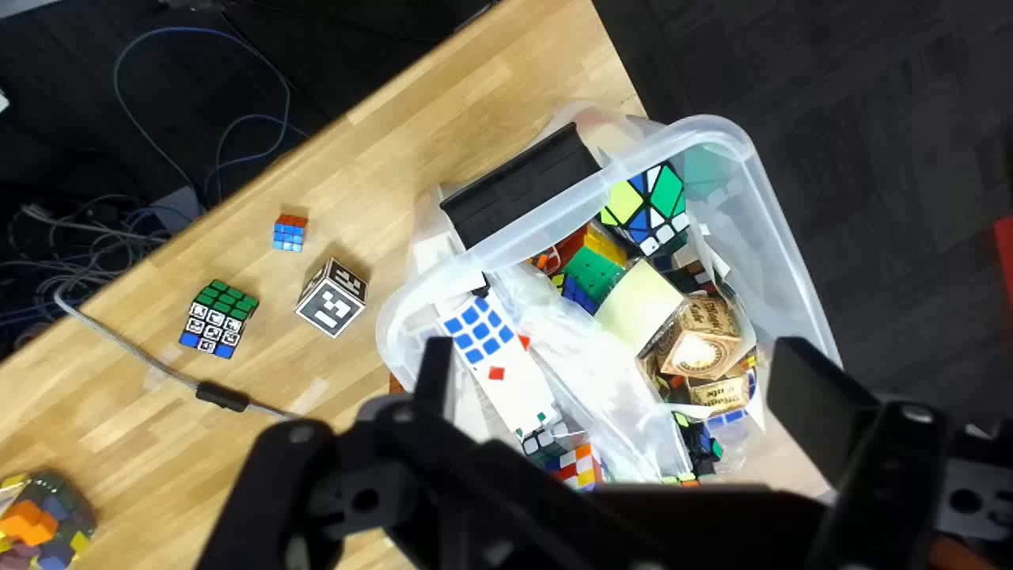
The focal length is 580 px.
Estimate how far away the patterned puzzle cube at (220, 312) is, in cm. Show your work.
Actual size ≈ 7.5 cm
Opposite edges: (201, 350), (233, 287)
Size in pixels = √((233 − 201)² + (350 − 287)²) = 71 px
Distance = focal length × actual size / size in pixels = 580 × 7.5 / 71 = 61.3 cm
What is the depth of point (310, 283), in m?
0.641
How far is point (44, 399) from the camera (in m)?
0.691
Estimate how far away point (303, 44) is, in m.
1.203
